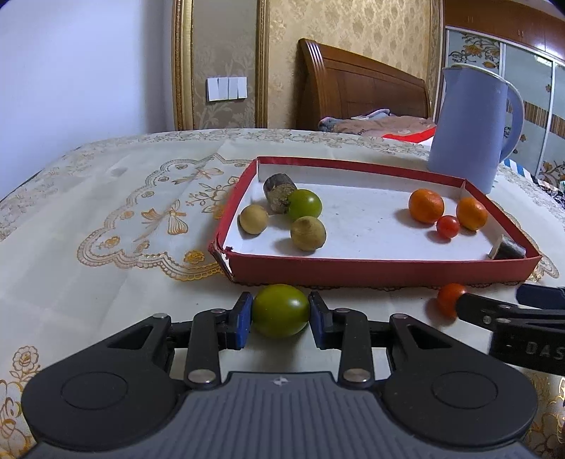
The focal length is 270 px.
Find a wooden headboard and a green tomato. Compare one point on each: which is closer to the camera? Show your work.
Wooden headboard: at (364, 85), depth ~ 135.5 cm
Green tomato: at (281, 311), depth ~ 13.3 cm
Compare the depths: 13.3 < 135.5
Closer: green tomato
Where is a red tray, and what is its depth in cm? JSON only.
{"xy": [353, 270], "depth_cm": 17.7}
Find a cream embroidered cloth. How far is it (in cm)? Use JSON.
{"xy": [124, 219], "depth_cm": 26.5}
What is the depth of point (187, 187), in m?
0.313
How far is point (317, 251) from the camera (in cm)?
23.0
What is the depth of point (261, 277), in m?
0.185
